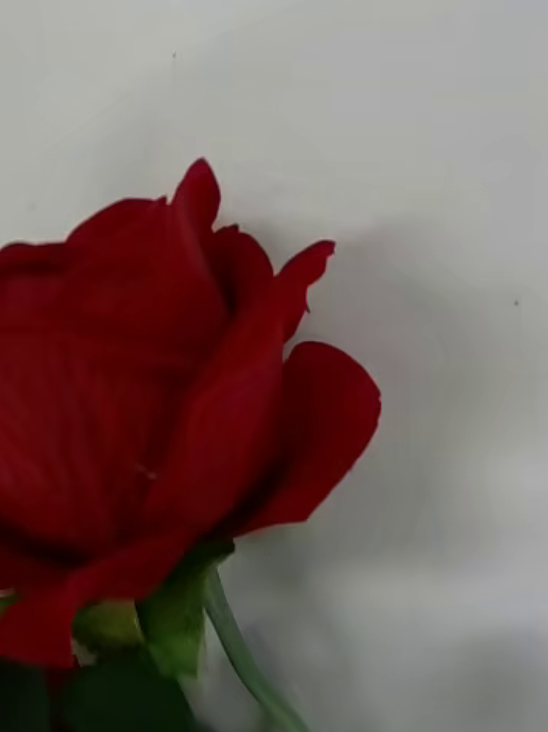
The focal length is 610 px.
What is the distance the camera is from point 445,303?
0.129m

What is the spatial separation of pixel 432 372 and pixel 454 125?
52 mm

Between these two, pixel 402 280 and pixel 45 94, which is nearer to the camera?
pixel 402 280

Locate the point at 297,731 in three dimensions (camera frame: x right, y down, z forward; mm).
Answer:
(6, 91, 151)

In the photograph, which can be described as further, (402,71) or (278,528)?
(278,528)

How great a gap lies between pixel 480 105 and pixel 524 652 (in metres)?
0.118

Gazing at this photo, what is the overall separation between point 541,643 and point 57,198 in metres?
0.157

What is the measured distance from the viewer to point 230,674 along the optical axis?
6.22 inches

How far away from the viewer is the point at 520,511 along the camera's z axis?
0.422 feet

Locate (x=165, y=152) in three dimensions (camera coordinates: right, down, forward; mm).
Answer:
(-26, -51, 146)

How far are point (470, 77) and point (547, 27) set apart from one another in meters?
0.017

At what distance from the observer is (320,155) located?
0.439 ft

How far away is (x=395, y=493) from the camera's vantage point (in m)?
0.137

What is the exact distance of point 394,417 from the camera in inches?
5.33

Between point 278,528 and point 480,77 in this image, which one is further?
point 278,528

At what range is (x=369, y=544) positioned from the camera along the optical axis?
0.462 feet

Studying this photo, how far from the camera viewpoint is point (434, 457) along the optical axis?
0.438 ft

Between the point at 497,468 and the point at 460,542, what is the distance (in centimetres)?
1.9

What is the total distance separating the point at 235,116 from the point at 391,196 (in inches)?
1.62

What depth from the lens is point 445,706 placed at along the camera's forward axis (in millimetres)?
139

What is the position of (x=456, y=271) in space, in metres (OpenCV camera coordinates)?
(0.039, -0.020, 0.127)
